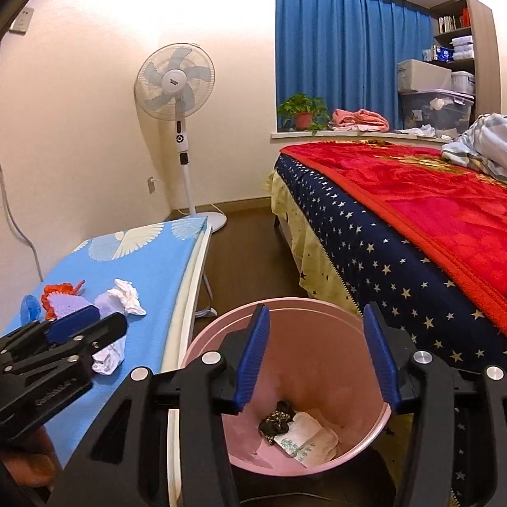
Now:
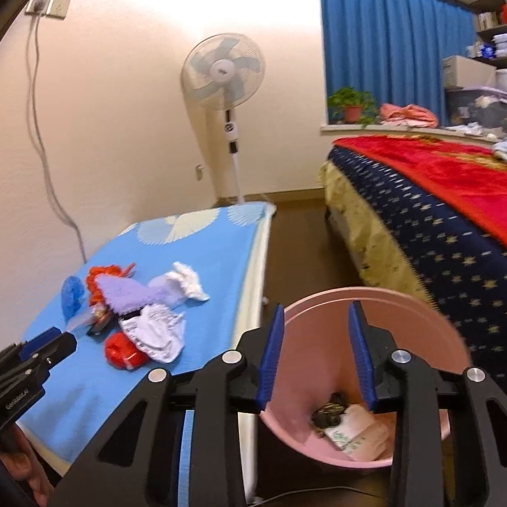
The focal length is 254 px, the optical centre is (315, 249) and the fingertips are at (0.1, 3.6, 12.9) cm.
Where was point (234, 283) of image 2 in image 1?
[168, 298]
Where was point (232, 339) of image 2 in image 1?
[164, 352]
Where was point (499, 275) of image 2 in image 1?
[416, 283]
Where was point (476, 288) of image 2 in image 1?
[396, 296]
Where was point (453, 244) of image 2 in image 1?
[372, 252]
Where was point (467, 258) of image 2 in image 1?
[385, 266]
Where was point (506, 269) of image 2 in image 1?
[423, 277]
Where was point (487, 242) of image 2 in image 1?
[407, 248]
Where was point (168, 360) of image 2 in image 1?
[108, 372]
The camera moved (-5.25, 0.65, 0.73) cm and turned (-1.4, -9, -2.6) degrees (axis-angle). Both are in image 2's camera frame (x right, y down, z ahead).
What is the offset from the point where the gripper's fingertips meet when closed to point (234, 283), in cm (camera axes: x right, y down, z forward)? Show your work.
Match in image 1: (168, 298)
Lens distortion: too large to triangulate
Depth by eye: about 35.8 cm
Right of the camera: about -11.9 cm
Down from the camera: about 5.0 cm
Offset = (right, down, depth) - fingertips = (-11.9, 5.0, 35.8) - (0.1, 3.6, 12.9) = (-12.0, 1.4, 22.9) cm
Between the fingers? no
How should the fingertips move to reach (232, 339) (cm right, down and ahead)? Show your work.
Match in image 1: (164, 352)
Lens distortion: too large to triangulate
Depth by eye: about 26.9 cm
Right of the camera: about -9.6 cm
Down from the camera: about 10.4 cm
Offset = (right, down, depth) - fingertips = (-9.6, 10.4, 26.9) - (0.1, 3.6, 12.9) = (-9.7, 6.8, 14.0) cm
Between the fingers? no
